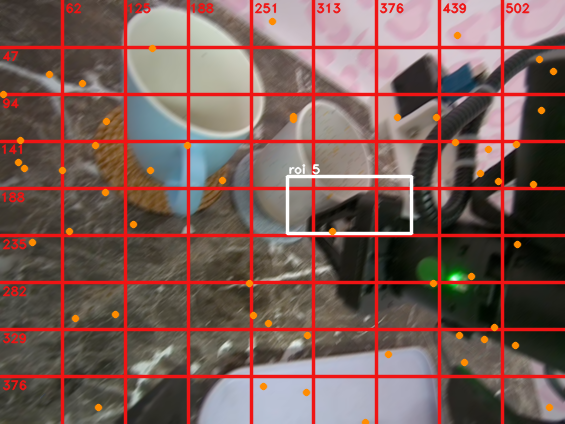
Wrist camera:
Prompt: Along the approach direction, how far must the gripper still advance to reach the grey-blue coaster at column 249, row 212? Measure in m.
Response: The fingertips would come level with the grey-blue coaster at column 249, row 212 after a forward move of 0.194 metres.

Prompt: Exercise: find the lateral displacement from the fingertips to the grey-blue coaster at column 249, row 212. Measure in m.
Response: Taken left-right from the claw, the grey-blue coaster at column 249, row 212 is located 0.067 metres to the left.

